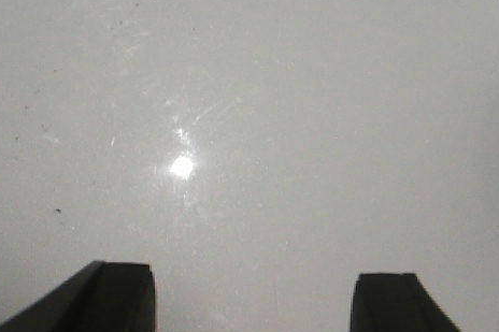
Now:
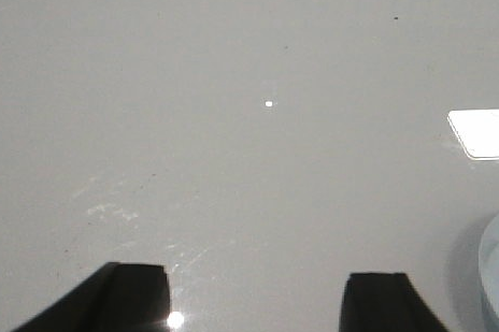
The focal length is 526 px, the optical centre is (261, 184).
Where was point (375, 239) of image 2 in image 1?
[426, 98]
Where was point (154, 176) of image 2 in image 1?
[140, 10]
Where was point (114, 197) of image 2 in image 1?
[89, 37]
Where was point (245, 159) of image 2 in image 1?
out of view
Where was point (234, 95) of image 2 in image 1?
out of view
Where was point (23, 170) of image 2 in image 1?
out of view
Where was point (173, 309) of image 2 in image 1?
[167, 186]
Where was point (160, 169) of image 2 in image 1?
[148, 0]
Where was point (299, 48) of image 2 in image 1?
out of view
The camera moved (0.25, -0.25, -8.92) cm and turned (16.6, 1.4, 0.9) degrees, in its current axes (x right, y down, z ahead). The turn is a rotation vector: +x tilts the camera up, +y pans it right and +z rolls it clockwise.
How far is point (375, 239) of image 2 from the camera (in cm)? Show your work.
Same point in image 1: (426, 98)
Lens distortion: small
Without the rotation = (426, 98) rotated by (-16.6, -1.4, -0.9) degrees = (411, 249)
Parallax in x = 411 - 375 = 36 px
Pixels from centre = 411 - 261 = 150 px
Depth = (focal length * move right - pixels from centre * move ahead) / parallax = (526 * 0.25 - 150 * (-8.92)) / 36 = (131.5 - (-1338)) / 36 = 1469.5 / 36 = 40.8 cm
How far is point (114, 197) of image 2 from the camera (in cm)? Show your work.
Same point in image 1: (89, 37)
Lens distortion: small
Without the rotation = (89, 37) rotated by (-16.6, -1.4, -0.9) degrees = (80, 195)
Parallax in x = 80 - 114 = -34 px
Pixels from centre = 80 - 261 = -181 px
Depth = (focal length * move right - pixels from centre * move ahead) / parallax = (526 * 0.25 - (-181) * (-8.92)) / (-34) = (131.5 - 1614.52) / (-34) = -1483.02 / (-34) = 43.6 cm
